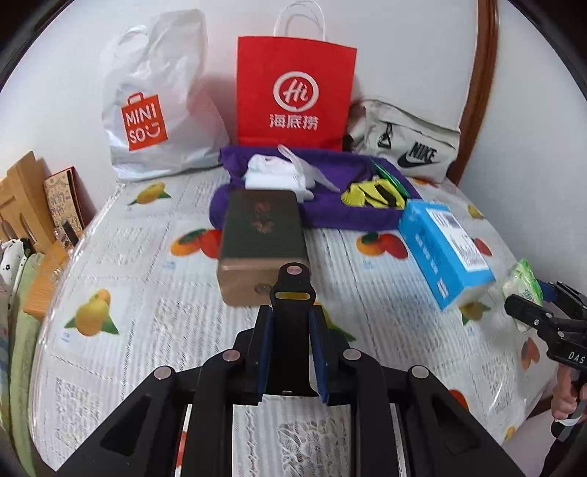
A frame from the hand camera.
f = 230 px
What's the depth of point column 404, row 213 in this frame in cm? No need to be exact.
31

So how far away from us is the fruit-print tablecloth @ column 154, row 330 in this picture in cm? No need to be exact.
19

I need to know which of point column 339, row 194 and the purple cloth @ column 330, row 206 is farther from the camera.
point column 339, row 194

